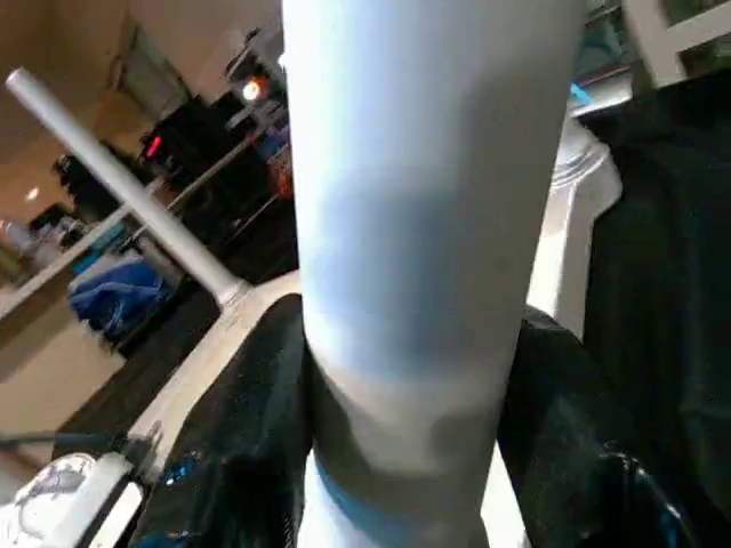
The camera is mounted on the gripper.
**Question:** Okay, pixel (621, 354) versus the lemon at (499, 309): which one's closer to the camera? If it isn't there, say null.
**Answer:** null

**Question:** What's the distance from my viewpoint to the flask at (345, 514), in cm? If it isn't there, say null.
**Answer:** null

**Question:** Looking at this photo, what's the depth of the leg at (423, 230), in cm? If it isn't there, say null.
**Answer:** 5.5

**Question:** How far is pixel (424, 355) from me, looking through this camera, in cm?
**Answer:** 6.2

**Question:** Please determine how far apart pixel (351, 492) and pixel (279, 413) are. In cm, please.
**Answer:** 2.9

